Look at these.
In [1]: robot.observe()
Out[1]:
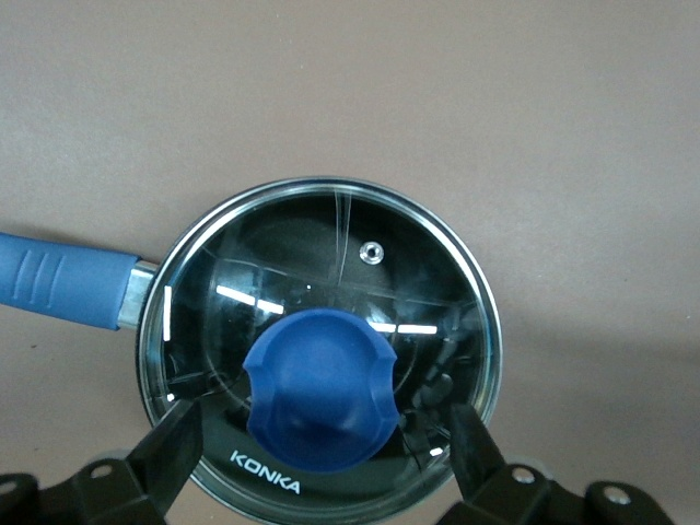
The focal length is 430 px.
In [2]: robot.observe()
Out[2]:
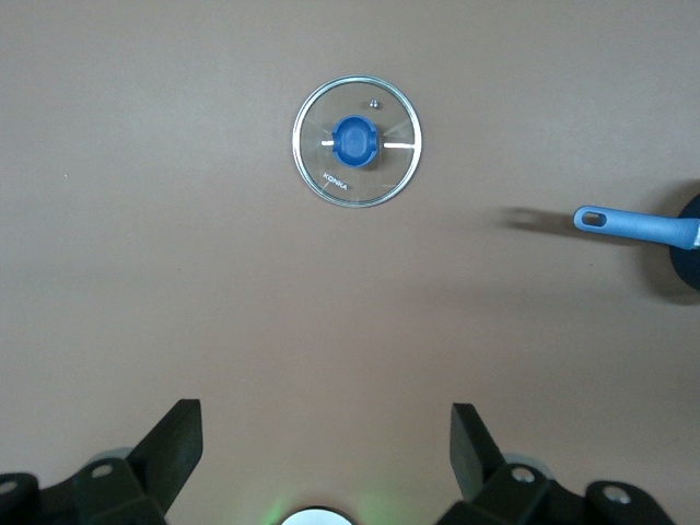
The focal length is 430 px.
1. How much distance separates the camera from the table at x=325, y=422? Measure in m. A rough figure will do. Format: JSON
{"estimate_m": 0.67}
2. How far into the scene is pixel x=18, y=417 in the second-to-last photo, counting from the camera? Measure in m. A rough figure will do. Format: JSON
{"estimate_m": 0.27}
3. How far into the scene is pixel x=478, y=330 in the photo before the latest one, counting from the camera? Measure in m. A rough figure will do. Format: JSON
{"estimate_m": 0.21}
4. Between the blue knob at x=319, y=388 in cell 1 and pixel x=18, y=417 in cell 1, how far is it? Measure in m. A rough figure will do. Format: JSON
{"estimate_m": 0.23}
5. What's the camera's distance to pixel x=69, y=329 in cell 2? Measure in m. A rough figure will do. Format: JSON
{"estimate_m": 0.65}
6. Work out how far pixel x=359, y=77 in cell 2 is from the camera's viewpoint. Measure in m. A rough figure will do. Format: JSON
{"estimate_m": 0.55}
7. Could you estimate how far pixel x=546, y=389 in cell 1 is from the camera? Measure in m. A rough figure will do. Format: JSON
{"estimate_m": 0.31}
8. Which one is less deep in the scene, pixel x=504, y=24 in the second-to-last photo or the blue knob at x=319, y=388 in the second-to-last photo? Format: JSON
{"estimate": "blue knob at x=319, y=388 in the second-to-last photo"}
